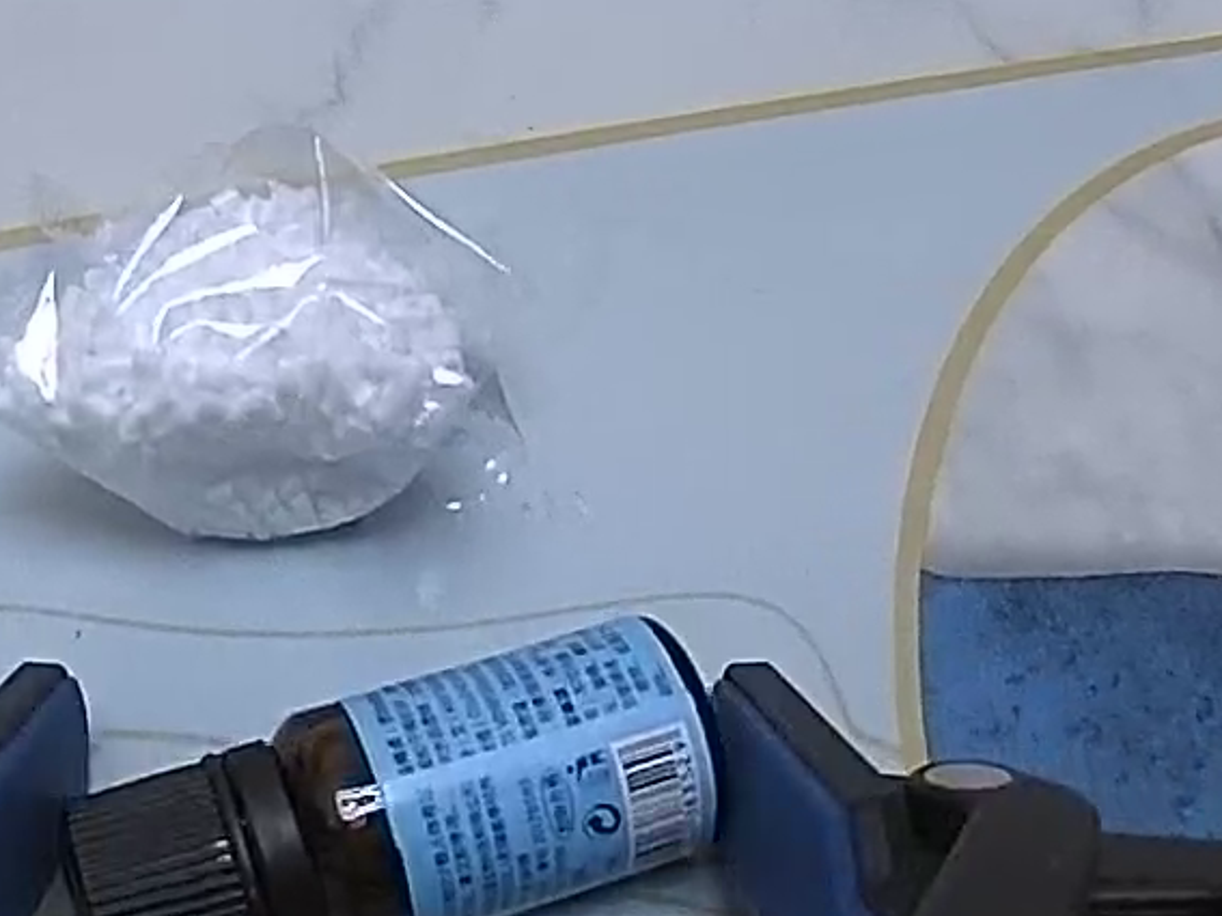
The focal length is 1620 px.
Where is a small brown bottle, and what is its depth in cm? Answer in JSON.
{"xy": [490, 787], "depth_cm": 13.6}
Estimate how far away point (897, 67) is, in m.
0.256
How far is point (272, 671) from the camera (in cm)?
17.8
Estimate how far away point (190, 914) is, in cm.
13.4
